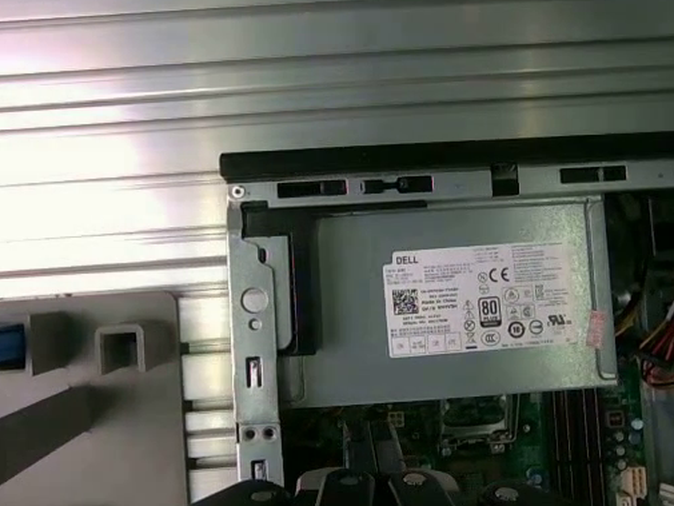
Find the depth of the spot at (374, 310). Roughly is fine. 21 cm
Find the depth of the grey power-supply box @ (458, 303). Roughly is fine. 21 cm
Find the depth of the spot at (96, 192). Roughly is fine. 37 cm
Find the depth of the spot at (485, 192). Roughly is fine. 21 cm
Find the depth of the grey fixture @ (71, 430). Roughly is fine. 34 cm
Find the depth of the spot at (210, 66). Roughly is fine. 38 cm
